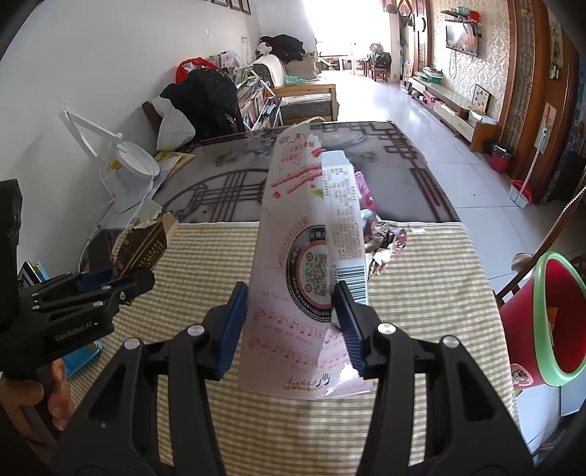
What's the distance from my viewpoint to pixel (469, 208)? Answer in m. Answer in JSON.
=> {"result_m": 1.269}
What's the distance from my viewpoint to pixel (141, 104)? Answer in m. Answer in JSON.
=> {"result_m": 0.635}
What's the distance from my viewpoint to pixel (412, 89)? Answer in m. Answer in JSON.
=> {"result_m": 2.812}
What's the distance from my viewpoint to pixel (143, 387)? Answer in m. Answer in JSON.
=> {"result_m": 0.047}
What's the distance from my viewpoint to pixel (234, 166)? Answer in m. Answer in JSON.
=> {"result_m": 0.545}
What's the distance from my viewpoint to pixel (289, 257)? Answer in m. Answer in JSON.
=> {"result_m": 0.104}
